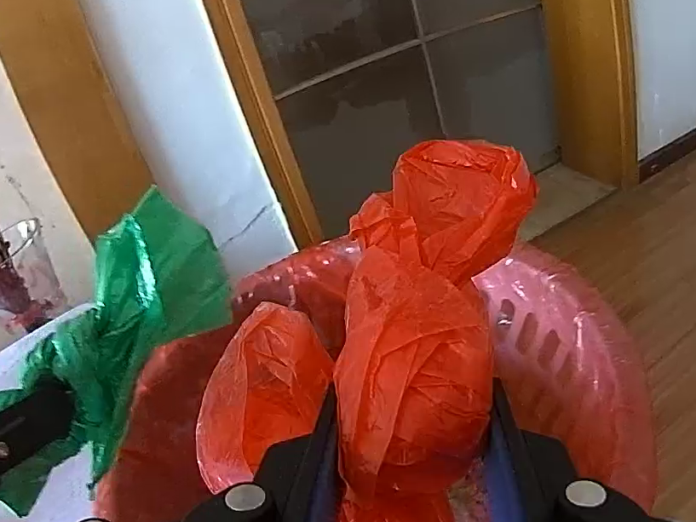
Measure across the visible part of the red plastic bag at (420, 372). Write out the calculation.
Actual size ≈ 3.2 cm
Opposite edges: (335, 377), (492, 368)
Size in the image = √((492 - 335)² + (377 - 368)²) = 157 px
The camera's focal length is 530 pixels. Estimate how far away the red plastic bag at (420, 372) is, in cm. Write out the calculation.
Distance from the camera = focal length · actual size / size in the image = 530 · 3.2 / 157 = 10.8 cm
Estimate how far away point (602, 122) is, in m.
1.476
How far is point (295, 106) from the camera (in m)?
1.224
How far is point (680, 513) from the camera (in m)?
0.764
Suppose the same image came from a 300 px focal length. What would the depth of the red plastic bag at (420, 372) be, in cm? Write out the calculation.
Distance from the camera = focal length · actual size / size in the image = 300 · 3.2 / 157 = 6.1 cm
